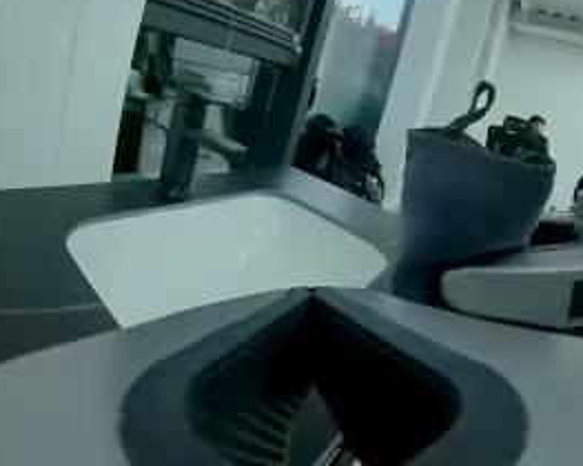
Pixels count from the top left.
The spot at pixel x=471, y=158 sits 0.127 meters from the camera.
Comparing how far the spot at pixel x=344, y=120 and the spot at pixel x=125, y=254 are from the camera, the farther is the spot at pixel x=344, y=120.
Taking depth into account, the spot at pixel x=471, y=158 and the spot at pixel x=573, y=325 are 0.098 meters apart.
